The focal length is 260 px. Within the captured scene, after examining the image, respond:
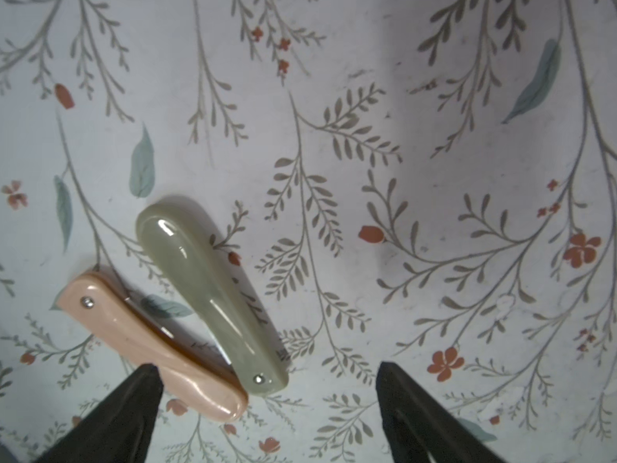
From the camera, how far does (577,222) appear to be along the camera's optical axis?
0.122 meters

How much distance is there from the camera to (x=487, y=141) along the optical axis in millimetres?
108

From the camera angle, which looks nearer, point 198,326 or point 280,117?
point 280,117

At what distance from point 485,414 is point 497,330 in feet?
0.154

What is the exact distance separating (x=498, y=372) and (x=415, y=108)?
0.408 feet

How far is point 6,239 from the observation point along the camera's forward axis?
99 millimetres

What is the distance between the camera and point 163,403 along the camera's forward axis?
0.131m

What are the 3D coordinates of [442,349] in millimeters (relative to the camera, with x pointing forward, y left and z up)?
(135, -62, -52)

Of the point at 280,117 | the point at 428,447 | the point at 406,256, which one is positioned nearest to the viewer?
the point at 428,447

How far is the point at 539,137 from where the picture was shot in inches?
4.32

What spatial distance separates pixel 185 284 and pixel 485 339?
0.453ft

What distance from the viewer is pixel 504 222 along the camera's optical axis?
4.67 inches

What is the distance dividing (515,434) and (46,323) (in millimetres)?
244

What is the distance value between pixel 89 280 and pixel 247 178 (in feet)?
0.259

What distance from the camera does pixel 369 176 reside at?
0.352ft

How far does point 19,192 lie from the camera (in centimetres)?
9.4

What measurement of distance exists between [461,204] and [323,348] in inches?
3.31

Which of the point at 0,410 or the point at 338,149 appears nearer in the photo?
the point at 338,149

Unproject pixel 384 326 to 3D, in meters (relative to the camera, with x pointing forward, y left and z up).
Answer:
(0.128, -0.034, -0.041)

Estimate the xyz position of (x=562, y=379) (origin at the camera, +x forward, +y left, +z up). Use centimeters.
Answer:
(14.6, -12.1, -6.7)

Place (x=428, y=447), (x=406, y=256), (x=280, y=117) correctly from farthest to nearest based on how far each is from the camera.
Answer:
(x=406, y=256) > (x=280, y=117) > (x=428, y=447)

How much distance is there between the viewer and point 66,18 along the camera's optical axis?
8.0cm
